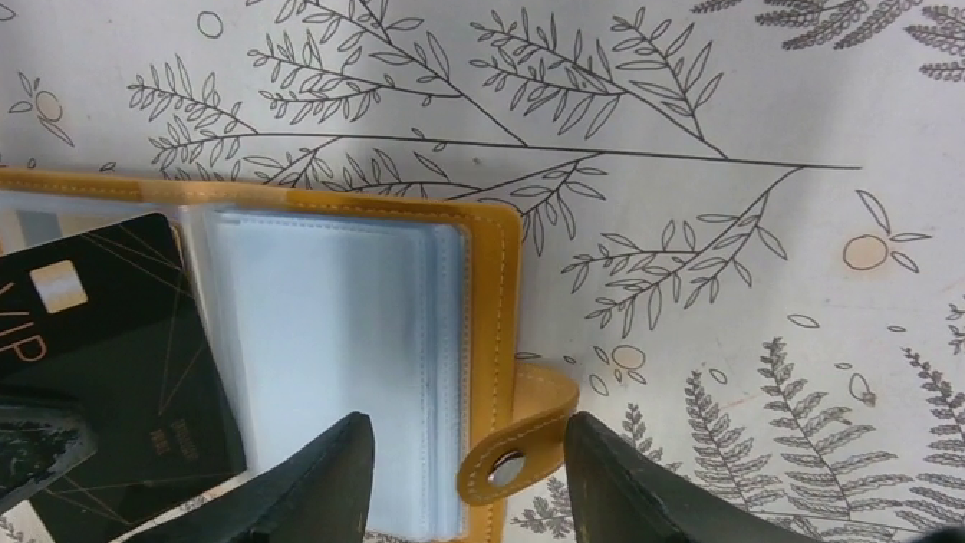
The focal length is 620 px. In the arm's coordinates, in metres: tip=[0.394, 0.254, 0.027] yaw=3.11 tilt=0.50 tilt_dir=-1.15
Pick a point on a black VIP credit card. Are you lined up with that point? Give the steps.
Black VIP credit card: at (65, 318)
Going straight down, the gripper lands at: (481, 394)
Offset right in the picture ≈ -0.096 m
Offset up in the picture ≈ 0.024 m
Picture right, in the arm's axes = (cos(yaw), sin(yaw)) = (cos(3.11), sin(3.11)) = (-1.000, 0.032)
Picture up, in the arm's axes = (-sin(yaw), cos(yaw)) = (-0.032, -1.000)
Move = offset right × picture right + offset up × picture up = -0.096 × (-1.000, 0.032) + 0.024 × (-0.032, -1.000) = (0.095, -0.027) m
Target = tip + move = (0.394, 0.254) + (0.095, -0.027) = (0.489, 0.227) m
Distance to move = √(0.095² + (-0.027)²) = 0.099 m
Lined up (within 0.02 m)? 0.099 ≥ 0.02, so no
